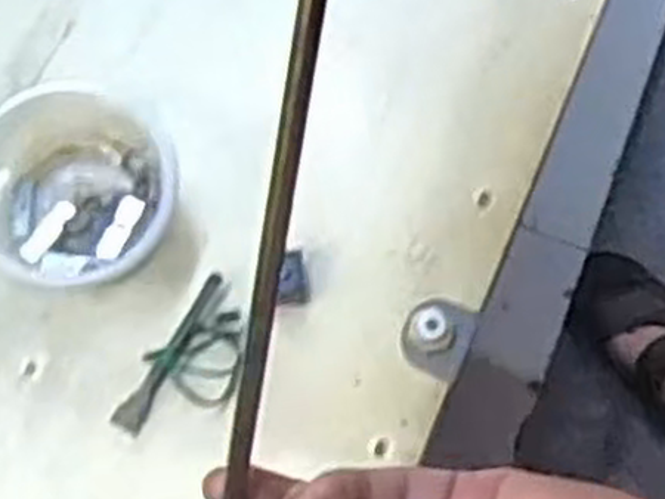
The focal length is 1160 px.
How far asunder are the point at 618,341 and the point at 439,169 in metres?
0.872

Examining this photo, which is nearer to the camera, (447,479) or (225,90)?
(447,479)

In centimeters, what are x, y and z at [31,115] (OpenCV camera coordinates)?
(-11.4, -5.1, 43.6)

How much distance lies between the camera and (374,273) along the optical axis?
0.463 meters

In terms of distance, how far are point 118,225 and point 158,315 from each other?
0.133 ft

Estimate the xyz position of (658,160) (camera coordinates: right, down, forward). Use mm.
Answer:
(387, -106, 1382)

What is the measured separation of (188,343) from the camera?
44.9 cm

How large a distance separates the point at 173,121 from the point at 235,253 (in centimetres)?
6.6

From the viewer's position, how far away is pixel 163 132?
1.563 feet

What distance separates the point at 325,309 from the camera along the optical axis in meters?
0.456

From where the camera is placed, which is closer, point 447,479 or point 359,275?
point 447,479

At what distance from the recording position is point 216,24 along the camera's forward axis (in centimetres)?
49.8

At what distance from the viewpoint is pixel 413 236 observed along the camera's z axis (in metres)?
0.468

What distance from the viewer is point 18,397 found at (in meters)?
0.447

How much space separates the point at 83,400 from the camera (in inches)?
17.61

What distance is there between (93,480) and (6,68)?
0.177m

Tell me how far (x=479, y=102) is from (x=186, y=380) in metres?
0.166

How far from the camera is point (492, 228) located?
470mm

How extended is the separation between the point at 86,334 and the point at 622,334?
0.943 metres

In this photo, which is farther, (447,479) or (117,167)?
(117,167)

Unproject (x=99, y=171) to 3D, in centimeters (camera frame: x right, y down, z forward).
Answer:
(-9.4, -3.1, 46.4)
